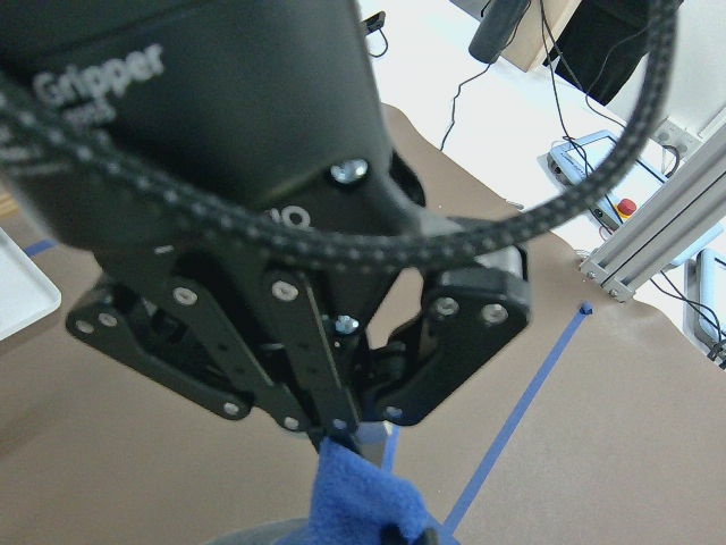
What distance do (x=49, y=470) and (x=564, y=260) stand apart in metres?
0.568

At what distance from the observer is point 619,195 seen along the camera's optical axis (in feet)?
3.062

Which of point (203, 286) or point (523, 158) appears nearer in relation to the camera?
point (203, 286)

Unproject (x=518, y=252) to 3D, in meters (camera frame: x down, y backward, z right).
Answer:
(-0.004, -0.122, 0.036)

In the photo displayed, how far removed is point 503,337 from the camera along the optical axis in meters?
0.123

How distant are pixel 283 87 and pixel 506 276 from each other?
6.3cm

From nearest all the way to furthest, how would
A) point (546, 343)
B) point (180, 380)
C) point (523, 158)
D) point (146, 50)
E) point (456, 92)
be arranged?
point (146, 50)
point (180, 380)
point (546, 343)
point (523, 158)
point (456, 92)

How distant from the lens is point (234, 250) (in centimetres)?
11.4

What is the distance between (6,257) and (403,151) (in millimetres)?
455

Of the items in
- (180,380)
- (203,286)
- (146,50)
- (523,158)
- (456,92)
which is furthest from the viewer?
(456,92)

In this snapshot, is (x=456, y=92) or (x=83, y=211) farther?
(x=456, y=92)

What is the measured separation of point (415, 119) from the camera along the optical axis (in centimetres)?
92.8

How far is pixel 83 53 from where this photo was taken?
0.076m

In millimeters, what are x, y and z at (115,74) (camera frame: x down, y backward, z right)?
(-29, -78, -37)

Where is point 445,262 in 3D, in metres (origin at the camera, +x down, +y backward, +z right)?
(-0.001, -0.095, 0.015)

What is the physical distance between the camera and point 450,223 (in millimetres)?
113

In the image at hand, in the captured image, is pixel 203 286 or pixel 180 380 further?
pixel 180 380

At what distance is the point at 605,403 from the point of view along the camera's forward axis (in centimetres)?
53.3

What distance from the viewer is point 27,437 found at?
356 mm

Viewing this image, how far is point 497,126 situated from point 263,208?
3.218ft

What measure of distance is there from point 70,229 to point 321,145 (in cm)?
4.7

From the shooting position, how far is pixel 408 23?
3.796 ft

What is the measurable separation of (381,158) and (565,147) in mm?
973
